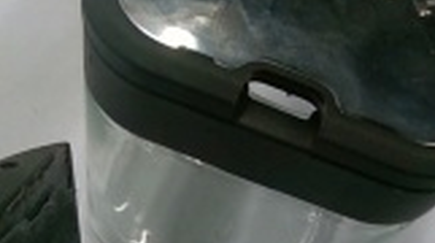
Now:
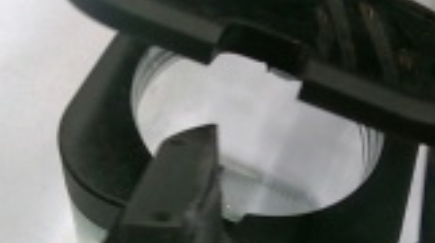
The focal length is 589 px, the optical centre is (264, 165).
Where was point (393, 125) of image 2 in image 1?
moved
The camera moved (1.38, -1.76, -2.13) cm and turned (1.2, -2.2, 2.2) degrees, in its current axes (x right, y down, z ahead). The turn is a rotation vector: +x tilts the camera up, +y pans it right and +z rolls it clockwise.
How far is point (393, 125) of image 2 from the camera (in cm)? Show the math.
In image 1: it moved, so can't triangulate
Depth ≈ 10.7 cm
